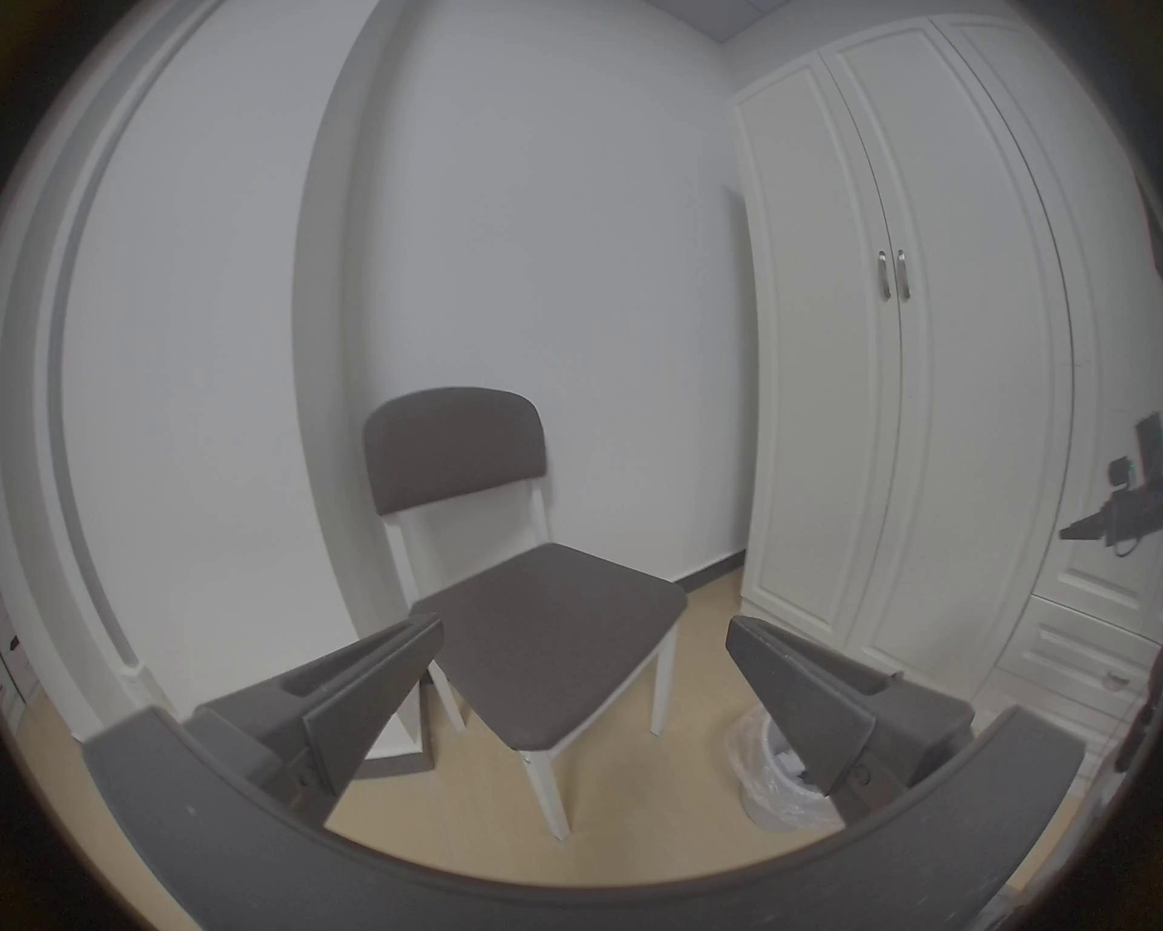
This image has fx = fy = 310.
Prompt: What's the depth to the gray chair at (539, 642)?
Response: Approx. 42.0 cm

